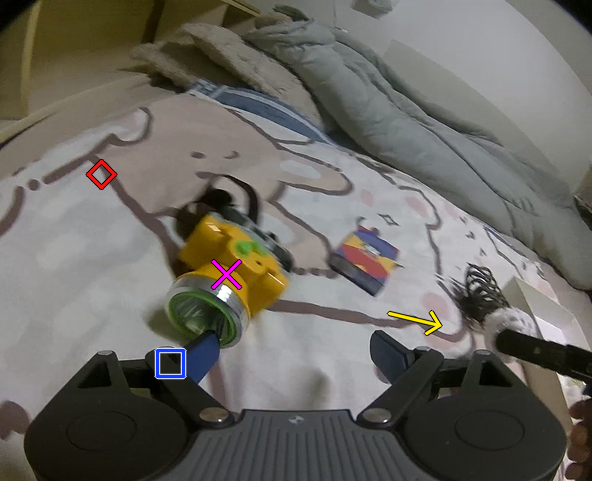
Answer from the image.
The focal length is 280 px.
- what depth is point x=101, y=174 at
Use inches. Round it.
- roughly 8 inches
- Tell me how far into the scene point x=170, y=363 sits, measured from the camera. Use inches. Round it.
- roughly 3 inches
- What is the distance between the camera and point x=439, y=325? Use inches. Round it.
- roughly 10 inches
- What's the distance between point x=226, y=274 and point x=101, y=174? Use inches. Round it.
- roughly 7 inches
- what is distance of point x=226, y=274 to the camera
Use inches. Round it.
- roughly 5 inches
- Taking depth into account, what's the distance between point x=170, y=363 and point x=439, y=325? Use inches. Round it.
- roughly 10 inches
